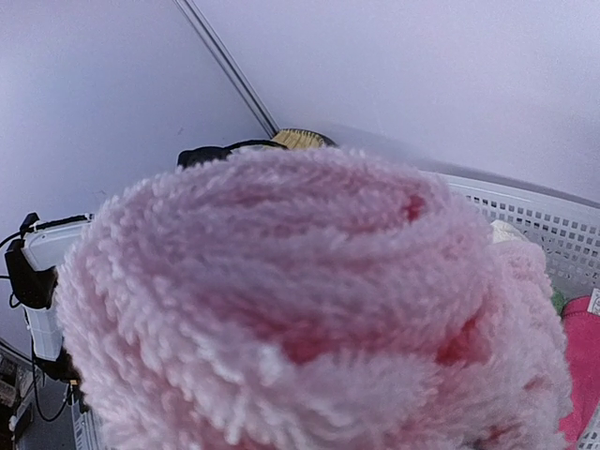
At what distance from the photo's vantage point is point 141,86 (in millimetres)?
634

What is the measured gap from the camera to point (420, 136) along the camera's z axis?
0.432 meters

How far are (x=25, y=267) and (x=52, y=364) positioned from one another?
295 millimetres

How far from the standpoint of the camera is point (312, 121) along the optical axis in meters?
0.665

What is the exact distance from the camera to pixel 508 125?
28.6 centimetres

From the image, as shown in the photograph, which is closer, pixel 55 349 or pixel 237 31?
pixel 55 349

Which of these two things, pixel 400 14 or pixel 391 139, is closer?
pixel 400 14

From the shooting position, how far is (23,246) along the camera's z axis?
0.334 metres

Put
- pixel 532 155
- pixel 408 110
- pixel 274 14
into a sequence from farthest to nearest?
pixel 274 14
pixel 408 110
pixel 532 155

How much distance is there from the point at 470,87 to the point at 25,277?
63.8 cm

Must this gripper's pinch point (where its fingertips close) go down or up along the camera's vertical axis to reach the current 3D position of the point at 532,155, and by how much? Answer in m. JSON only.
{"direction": "up", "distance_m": 0.127}

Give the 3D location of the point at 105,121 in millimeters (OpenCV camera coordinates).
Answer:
(-451, -234, 615)

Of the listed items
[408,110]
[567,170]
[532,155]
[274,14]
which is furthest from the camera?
[274,14]

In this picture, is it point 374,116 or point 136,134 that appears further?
point 136,134

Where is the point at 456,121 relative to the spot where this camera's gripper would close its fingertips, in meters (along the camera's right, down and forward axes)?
(0.190, -0.178, 0.258)

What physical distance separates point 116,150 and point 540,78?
0.792 meters

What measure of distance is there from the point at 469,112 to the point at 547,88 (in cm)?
11.0

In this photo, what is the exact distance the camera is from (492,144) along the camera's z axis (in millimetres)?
328

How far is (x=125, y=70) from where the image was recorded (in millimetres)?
597

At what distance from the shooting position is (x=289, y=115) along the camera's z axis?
73.8 centimetres

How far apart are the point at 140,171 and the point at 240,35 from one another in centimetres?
39.8

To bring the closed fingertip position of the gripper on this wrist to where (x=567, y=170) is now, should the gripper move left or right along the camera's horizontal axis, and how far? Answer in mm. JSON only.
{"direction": "right", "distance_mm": 280}

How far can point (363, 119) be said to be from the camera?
516mm

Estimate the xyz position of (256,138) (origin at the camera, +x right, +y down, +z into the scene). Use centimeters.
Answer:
(-12.5, -23.3, 85.6)

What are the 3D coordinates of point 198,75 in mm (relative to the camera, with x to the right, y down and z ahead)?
(-254, -362, 701)

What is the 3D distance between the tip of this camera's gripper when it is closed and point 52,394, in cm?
94.2

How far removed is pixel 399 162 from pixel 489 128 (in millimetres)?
219
